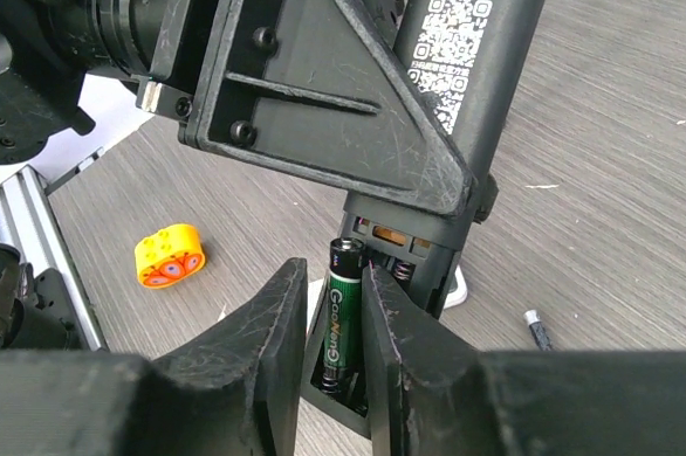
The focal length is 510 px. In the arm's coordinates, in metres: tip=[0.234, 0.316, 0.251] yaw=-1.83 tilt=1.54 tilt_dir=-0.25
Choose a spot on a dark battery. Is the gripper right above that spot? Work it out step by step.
Dark battery: at (342, 338)
Where the gripper would land: (333, 273)
Gap right in the picture ≈ 0.000 m
Gap up in the picture ≈ -0.016 m
Picture right, in the arm's axes = (cos(yaw), sin(yaw)) = (cos(-1.83), sin(-1.83)) = (-0.256, -0.967)
Picture up, in the arm's axes = (-sin(yaw), cos(yaw)) = (0.967, -0.256)
Move = gap right · picture right + gap up · picture up = 0.000 · (-0.256, -0.967) + (-0.016) · (0.967, -0.256) = (-0.015, 0.004) m
Target = tip + move = (0.234, 0.316) + (-0.015, 0.004) = (0.219, 0.320) m
Length of the move = √((-0.015)² + 0.004²) = 0.016 m
Lined up (within 0.02 m)? 0.016 < 0.02, so yes
